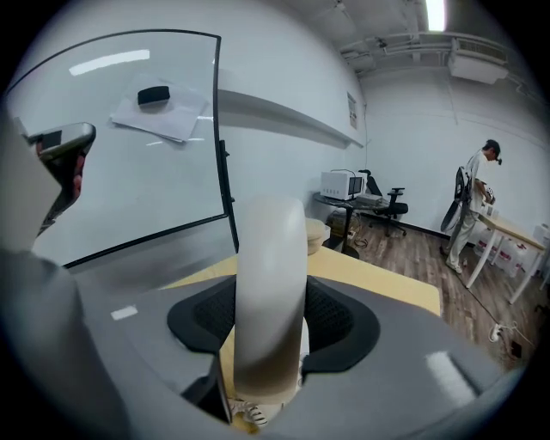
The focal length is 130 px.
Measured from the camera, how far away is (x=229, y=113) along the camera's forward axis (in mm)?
691

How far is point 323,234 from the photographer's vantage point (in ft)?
1.35

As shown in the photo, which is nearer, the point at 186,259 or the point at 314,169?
the point at 186,259

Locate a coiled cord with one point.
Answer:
[256,415]

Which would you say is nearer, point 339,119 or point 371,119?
point 339,119

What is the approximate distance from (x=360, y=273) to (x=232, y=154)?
2.994 ft

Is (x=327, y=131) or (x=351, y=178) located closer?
(x=351, y=178)

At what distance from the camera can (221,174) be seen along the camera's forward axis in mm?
503

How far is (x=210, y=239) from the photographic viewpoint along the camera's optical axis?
2.663ft

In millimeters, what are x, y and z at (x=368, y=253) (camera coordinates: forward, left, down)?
(1483, -1229, 499)

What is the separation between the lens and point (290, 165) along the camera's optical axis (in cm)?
115.3

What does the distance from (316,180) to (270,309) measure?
154.8 cm

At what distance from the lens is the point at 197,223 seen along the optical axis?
484 millimetres

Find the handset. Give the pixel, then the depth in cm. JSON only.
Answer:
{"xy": [269, 284], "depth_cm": 7.8}

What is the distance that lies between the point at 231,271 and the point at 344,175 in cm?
110.6

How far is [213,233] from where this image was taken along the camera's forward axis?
0.82 m

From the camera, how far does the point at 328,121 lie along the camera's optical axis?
45.57 inches

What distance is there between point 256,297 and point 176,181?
504 mm

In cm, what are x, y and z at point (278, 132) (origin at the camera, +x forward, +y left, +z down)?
(98.1, -2.0, -70.0)
